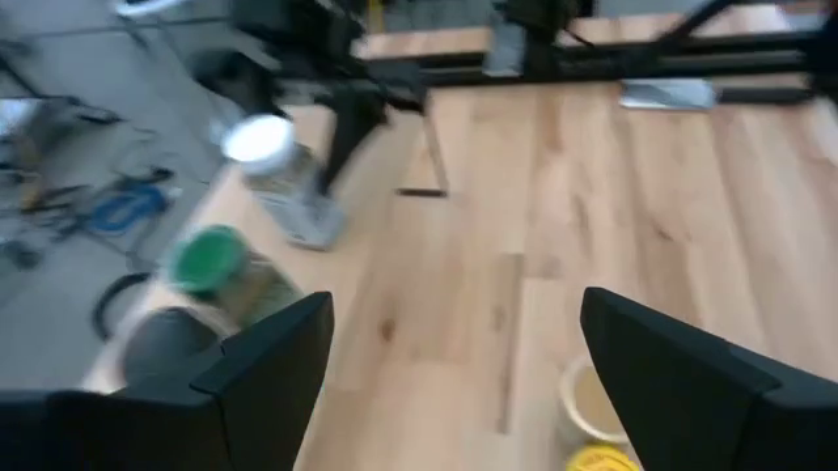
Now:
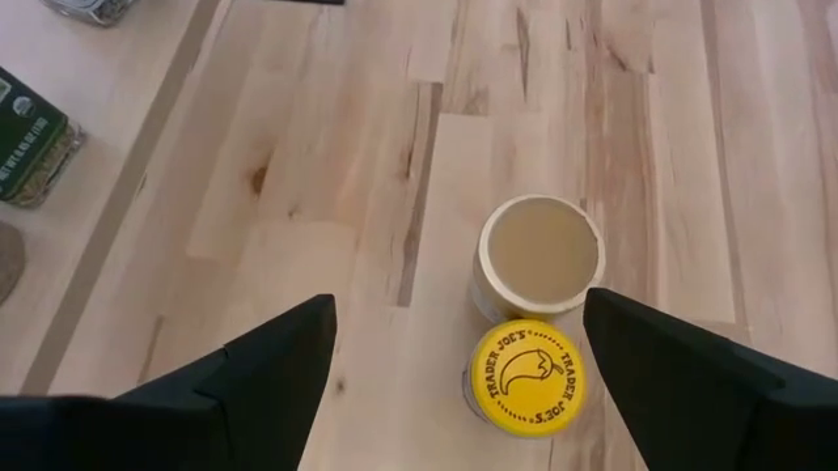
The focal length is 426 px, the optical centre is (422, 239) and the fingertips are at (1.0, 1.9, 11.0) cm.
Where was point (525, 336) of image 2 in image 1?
[602, 459]
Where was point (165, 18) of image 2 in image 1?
[358, 242]
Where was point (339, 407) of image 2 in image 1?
out of view
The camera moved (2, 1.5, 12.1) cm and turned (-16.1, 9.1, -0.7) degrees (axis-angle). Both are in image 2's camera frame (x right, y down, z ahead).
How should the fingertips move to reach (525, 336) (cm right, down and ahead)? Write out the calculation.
Match in image 1: (602, 459)
Lens distortion: small, but the parallax is too slight for a reliable depth
Depth ≈ 18.5 cm
Right of the camera = (x − centre x) × depth ÷ focal length = (525 − 422) × 18.5 ÷ 426 = 4.5 cm
Down from the camera = (y − centre y) × depth ÷ focal length = (336 − 239) × 18.5 ÷ 426 = 4.2 cm
From the fingertips = (right, down, depth) − fingertips = (4.5, 4.2, 18.5) − (1.0, 1.9, 11.0) = (3.5, 2.3, 7.5) cm
Between the fingers? no
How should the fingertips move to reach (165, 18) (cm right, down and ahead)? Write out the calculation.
Match in image 1: (358, 242)
Lens distortion: small
Corrected for the turn = (358, 242) rotated by (16.1, -9.1, 0.7) degrees = (283, 115)
Disparity in x = 283 − 165 = 118 px
Pixels from centre = 283 − 422 = -139 px
Depth = (focal length × move right − pixels from centre × move ahead) ÷ disparity = (426 × 2 − (-139) × 12.1) ÷ 118 = (852 − (-1681.9)) ÷ 118 = 2533.9 ÷ 118 = 21.5 cm
Right of the camera ≈ -13.2 cm
Down from the camera ≈ -11.4 cm
From the fingertips = (right, down, depth) − fingertips = (-13.2, -11.4, 21.5) − (1.0, 1.9, 11.0) = (-14.2, -13.3, 10.5) cm
Between the fingers? no
